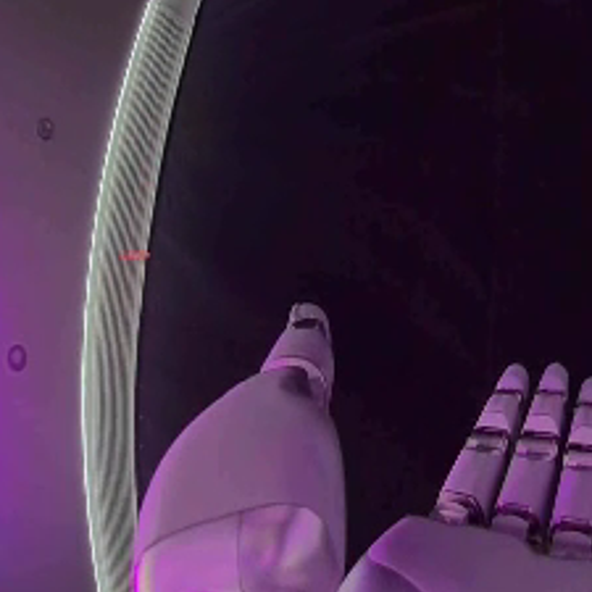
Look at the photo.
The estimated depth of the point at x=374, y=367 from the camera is 26.1 inches.
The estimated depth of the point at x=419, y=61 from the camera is 27.8 inches.
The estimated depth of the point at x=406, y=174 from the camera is 27.9 inches.
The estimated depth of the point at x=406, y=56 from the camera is 28.8 inches.
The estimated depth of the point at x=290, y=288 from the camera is 36.5 inches.
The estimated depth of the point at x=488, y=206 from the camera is 23.0 inches.
